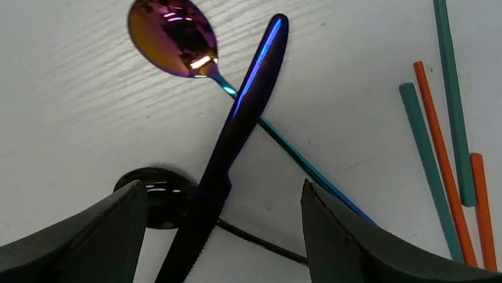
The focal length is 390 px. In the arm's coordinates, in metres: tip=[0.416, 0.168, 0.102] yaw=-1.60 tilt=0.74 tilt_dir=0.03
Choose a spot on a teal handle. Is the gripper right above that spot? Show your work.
Teal handle: at (317, 173)
Spot straight below the gripper: (236, 156)
Offset right in the image ≈ 0.048 m
Offset up in the image ≈ -0.011 m
Image right, in the arm's axes = (cos(yaw), sin(yaw)) = (cos(-1.60), sin(-1.60)) = (-0.029, -1.000)
Image up, in the arm's axes = (-sin(yaw), cos(yaw)) = (1.000, -0.029)
Move = offset right × image right + offset up × image up = 0.048 × (-0.029, -1.000) + (-0.011) × (1.000, -0.029) = (-0.012, -0.048) m
Target = tip + move = (0.416, 0.168) + (-0.012, -0.048) = (0.404, 0.120) m
Distance to move = √((-0.012)² + (-0.048)²) = 0.049 m
Lined up (within 0.02 m)? 0.049 ≥ 0.02, so no
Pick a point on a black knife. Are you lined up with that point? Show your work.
Black knife: at (191, 237)
Spot straight below the gripper: (236, 156)
Offset right in the image ≈ -0.028 m
Offset up in the image ≈ -0.052 m
Image right, in the arm's axes = (cos(yaw), sin(yaw)) = (cos(-1.60), sin(-1.60)) = (-0.029, -1.000)
Image up, in the arm's axes = (-sin(yaw), cos(yaw)) = (1.000, -0.029)
Move = offset right × image right + offset up × image up = -0.028 × (-0.029, -1.000) + (-0.052) × (1.000, -0.029) = (-0.051, 0.030) m
Target = tip + move = (0.416, 0.168) + (-0.051, 0.030) = (0.365, 0.198) m
Distance to move = √((-0.051)² + 0.030²) = 0.059 m
Lined up (within 0.02 m)? 0.059 ≥ 0.02, so no
